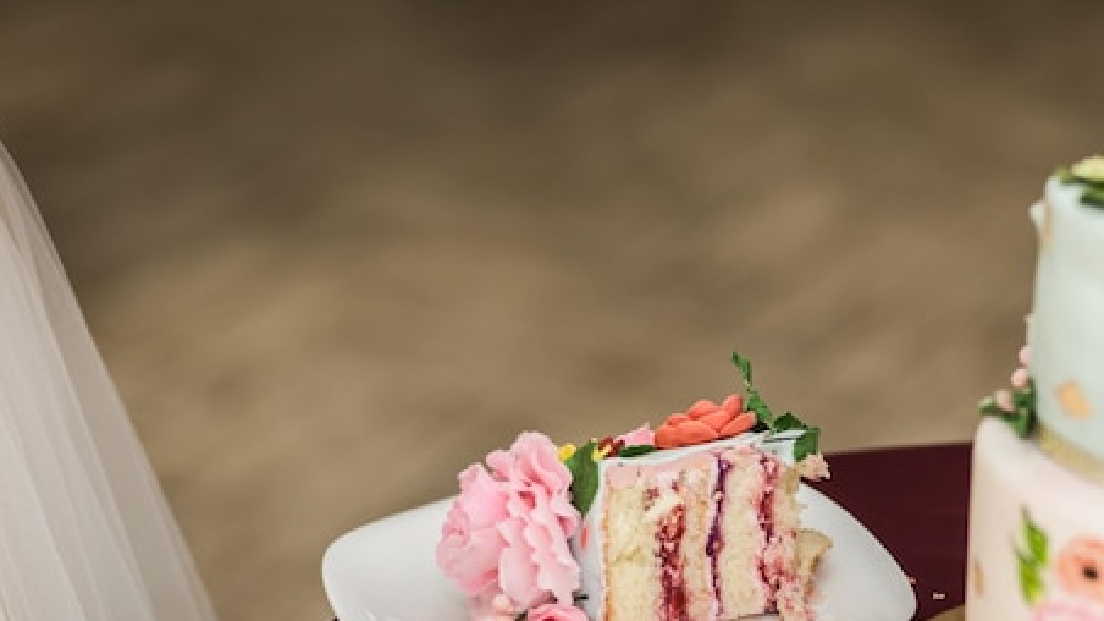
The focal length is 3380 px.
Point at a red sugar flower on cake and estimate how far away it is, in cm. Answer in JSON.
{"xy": [704, 424], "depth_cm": 150.6}
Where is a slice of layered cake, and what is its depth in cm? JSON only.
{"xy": [636, 536], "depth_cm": 147.1}
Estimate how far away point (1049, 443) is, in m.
1.32
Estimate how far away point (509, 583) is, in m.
1.47
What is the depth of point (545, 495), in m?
1.47
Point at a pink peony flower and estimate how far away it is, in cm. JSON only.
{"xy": [514, 526], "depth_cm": 146.3}
